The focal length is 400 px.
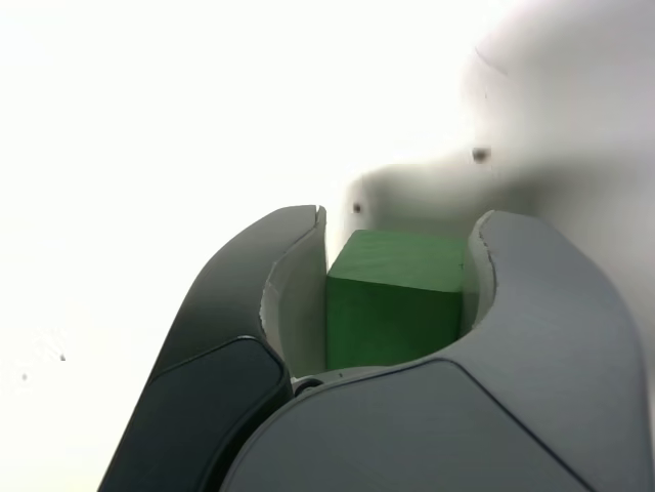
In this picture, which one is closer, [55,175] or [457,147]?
[457,147]

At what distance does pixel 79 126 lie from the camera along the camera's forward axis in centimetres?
21.3

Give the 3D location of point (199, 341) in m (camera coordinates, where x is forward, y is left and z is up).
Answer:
(0.074, 0.023, -0.018)

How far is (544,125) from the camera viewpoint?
0.148 metres

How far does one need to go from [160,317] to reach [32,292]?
107mm

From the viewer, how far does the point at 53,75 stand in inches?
8.14

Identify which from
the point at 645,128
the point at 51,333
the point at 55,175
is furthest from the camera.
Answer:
the point at 51,333

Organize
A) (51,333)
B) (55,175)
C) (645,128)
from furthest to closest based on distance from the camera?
(51,333), (55,175), (645,128)

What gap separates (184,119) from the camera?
0.192m

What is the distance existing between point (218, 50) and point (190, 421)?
163 mm

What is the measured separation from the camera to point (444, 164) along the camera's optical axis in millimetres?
164

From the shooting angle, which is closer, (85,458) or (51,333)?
(51,333)

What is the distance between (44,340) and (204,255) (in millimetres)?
172

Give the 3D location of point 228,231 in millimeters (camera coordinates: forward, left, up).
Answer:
(210, 50, 8)

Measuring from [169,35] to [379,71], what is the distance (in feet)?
0.322

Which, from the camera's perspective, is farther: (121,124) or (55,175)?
(55,175)

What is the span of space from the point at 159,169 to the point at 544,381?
20.0cm

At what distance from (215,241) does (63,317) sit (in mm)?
147

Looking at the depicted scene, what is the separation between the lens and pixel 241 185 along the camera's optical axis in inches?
7.73

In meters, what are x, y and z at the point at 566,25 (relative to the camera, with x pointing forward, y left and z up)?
(0.136, -0.083, 0.076)

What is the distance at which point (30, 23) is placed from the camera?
20.0 centimetres

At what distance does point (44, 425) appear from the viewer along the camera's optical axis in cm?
33.9

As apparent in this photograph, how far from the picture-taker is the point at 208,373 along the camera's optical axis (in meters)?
0.068
